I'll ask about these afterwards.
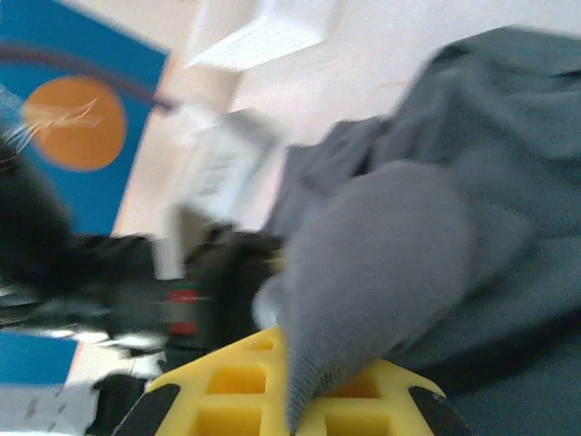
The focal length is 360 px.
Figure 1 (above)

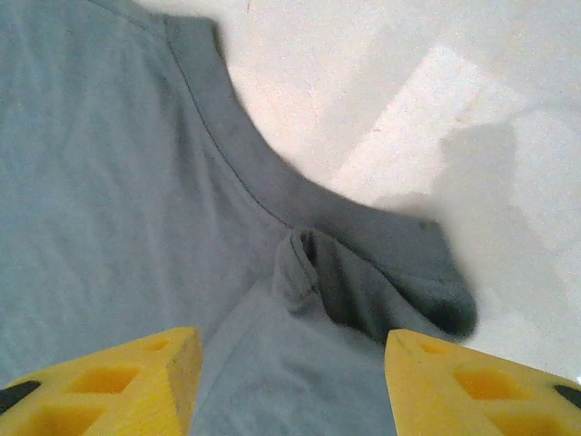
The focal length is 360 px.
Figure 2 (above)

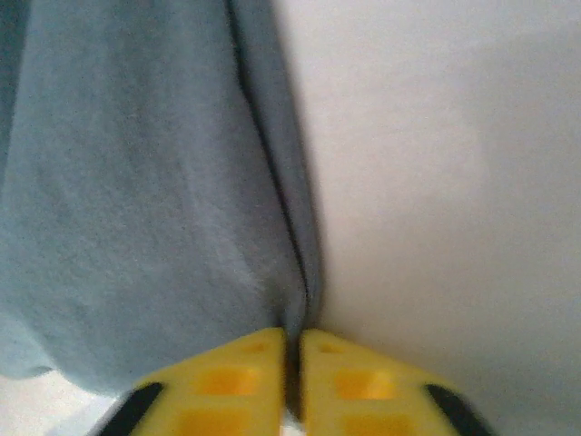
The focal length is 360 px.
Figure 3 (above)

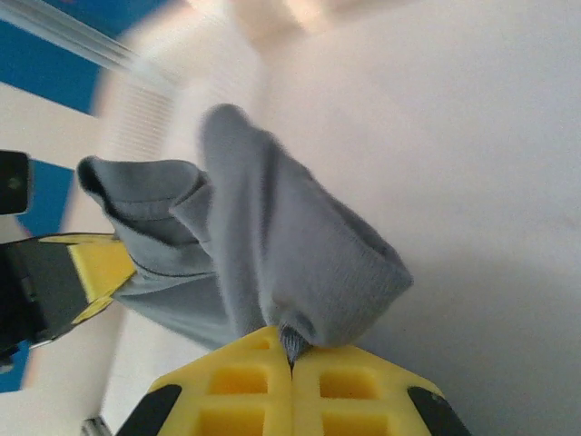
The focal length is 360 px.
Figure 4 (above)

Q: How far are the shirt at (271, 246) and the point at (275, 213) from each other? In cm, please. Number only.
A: 0.8
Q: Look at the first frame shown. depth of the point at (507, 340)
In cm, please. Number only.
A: 18.5
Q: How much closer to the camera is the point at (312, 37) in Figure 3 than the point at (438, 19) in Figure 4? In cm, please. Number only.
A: 26.8
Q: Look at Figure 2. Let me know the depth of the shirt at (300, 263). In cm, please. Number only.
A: 15.2
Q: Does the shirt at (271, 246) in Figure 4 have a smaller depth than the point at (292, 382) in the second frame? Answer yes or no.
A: Yes
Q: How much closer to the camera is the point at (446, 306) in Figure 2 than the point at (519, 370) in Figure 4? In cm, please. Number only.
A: 8.7
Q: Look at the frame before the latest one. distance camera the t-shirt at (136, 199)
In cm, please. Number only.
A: 10.9
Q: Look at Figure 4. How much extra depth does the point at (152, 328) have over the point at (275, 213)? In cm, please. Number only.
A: 51.5
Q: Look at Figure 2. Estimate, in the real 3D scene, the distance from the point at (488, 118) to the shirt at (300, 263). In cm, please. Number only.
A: 9.6
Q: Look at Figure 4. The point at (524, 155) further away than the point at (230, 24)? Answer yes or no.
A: No
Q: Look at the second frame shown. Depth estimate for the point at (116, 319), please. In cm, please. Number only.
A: 26.8
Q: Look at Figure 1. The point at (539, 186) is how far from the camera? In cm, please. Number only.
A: 20.3
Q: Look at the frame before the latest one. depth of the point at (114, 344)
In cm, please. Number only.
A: 13.2
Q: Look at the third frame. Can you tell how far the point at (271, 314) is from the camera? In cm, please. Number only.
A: 9.4
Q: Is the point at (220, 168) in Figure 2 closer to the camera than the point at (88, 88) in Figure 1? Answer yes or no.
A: Yes
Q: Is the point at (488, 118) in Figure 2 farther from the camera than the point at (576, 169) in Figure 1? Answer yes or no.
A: No
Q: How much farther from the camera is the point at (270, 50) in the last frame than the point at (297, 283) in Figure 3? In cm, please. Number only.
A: 43.5
